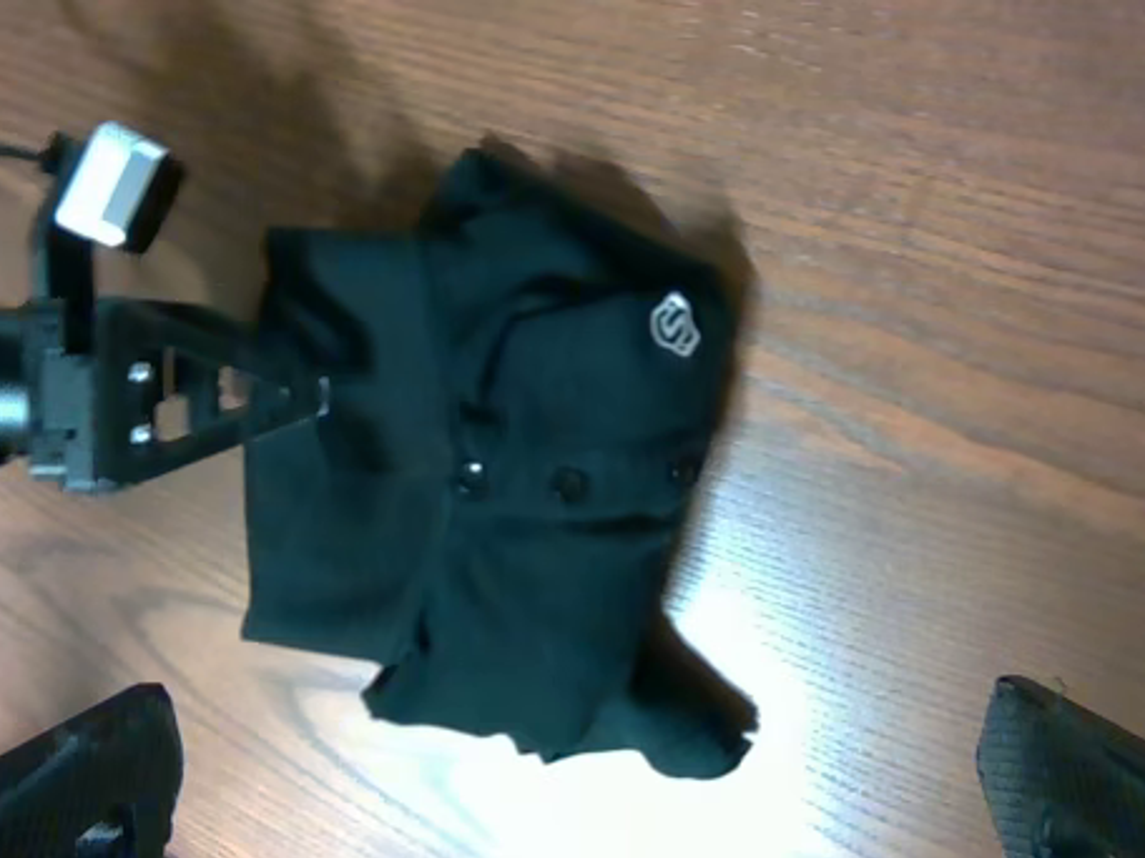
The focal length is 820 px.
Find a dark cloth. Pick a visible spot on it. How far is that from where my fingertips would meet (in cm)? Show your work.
Where the fingertips would meet: pixel (570, 747), depth ≈ 9.5 cm
Dark cloth: pixel (465, 513), depth ≈ 31.3 cm
Ahead = object depth - fingertip depth = 31.3 - 9.5 = 21.8 cm
Right of the fingertips ≈ -4.1 cm
Down from the fingertips ≈ -1.0 cm
Total distance = √(ahead² + right² + down²) = √(21.8² + (-4.1)² + (-1.0)²) = 22.2 cm
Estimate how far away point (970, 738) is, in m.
0.33
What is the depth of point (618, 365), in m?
0.29
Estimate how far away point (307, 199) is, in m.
0.39
